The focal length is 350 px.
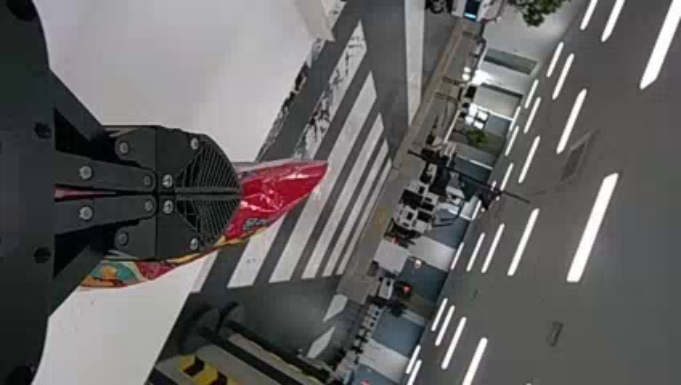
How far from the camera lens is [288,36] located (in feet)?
2.087

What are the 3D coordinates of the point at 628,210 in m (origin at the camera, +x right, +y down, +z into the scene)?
(2.642, 0.187, 3.230)

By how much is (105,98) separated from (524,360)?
188.59 inches

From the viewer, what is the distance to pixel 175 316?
65.2cm

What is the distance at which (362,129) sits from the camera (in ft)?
12.926

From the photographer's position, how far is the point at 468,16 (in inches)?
166.57

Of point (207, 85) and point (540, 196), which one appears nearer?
point (207, 85)

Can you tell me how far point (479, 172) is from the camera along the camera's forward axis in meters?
13.915

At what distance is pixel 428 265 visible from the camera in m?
14.155

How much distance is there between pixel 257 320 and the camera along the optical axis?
3.313 metres

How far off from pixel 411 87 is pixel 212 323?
14.549ft

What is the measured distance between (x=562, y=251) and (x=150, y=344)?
4.809 metres

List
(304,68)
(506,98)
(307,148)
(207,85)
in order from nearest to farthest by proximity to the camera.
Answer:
(207,85) < (304,68) < (307,148) < (506,98)

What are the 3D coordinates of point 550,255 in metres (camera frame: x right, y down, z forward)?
(2.745, 0.875, 4.663)

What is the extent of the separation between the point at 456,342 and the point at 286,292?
5581mm

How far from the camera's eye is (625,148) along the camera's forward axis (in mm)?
3863
